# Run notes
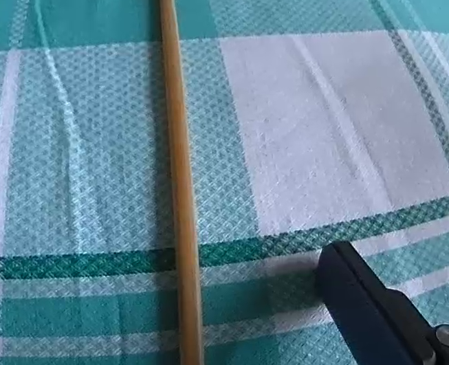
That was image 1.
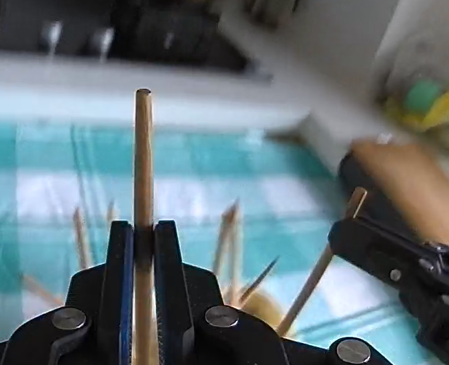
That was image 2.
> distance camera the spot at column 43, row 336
74 mm
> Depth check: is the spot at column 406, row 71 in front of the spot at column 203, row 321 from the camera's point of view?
no
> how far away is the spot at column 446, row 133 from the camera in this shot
855 mm
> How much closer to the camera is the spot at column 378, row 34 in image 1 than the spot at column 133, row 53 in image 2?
536 mm
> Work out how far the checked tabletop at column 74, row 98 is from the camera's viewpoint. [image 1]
131 mm
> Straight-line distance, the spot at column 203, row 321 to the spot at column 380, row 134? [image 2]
807 mm
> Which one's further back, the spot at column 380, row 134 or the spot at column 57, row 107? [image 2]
the spot at column 380, row 134
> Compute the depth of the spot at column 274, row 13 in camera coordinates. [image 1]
162 mm
